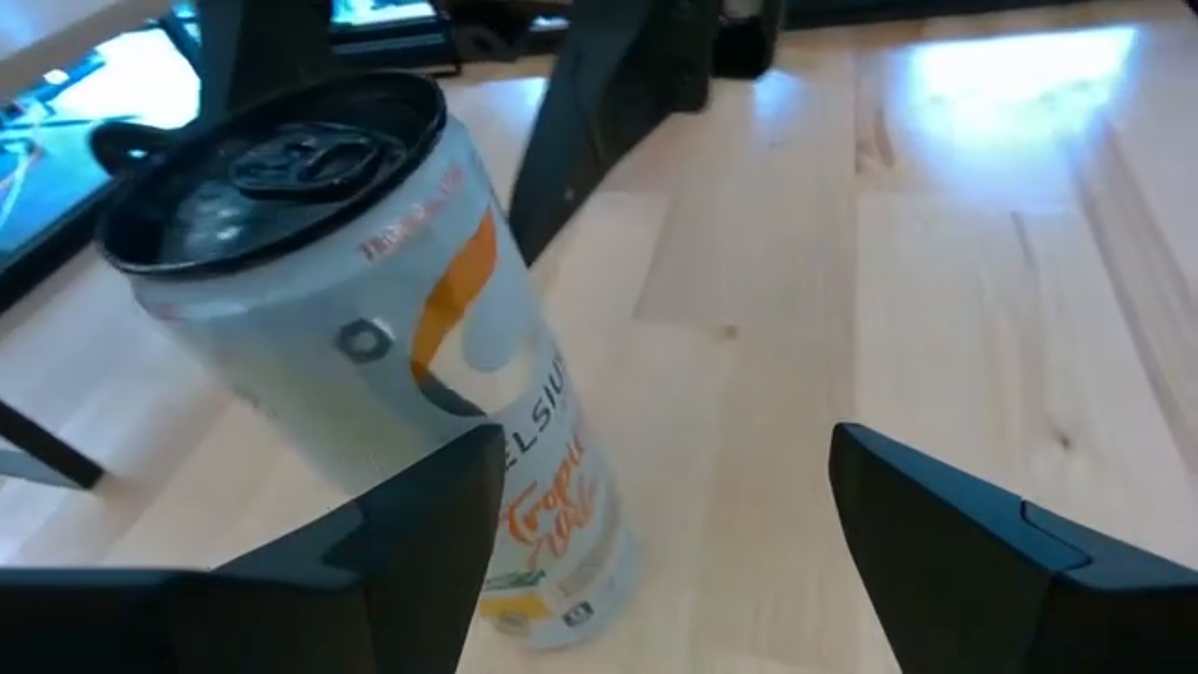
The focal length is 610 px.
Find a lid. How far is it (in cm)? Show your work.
Pixel: (264, 178)
Edges: (99, 246), (443, 110)
Size in the image = √((443 − 99)² + (246 − 110)²) = 370 px
Physical size ≈ 5.3 cm
Distance from the camera = focal length × physical size / size in the image = 610 × 5.3 / 370 = 8.7 cm
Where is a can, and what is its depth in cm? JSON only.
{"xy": [306, 236], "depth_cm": 8.1}
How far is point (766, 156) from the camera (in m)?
0.35
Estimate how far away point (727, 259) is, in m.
0.29
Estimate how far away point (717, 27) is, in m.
0.15
